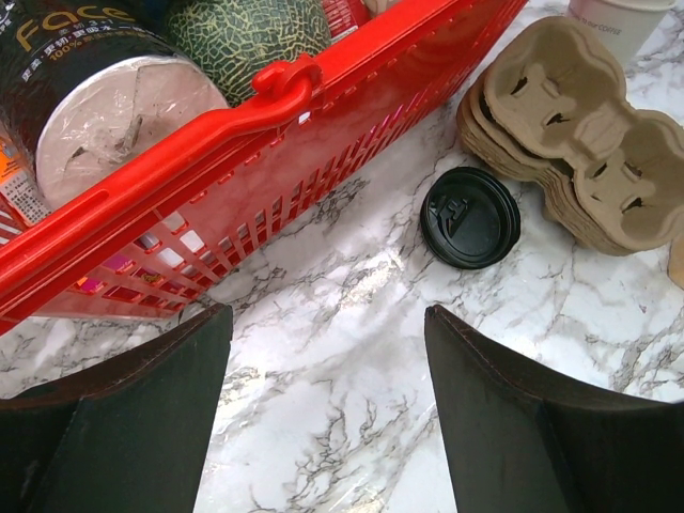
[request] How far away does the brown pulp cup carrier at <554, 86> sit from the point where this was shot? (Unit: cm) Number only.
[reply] 38.7
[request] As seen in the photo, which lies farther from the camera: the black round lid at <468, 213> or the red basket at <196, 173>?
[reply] black round lid
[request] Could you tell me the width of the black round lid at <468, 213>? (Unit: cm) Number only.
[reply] 9.0
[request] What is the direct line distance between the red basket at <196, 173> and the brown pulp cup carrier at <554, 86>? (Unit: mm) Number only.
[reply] 371
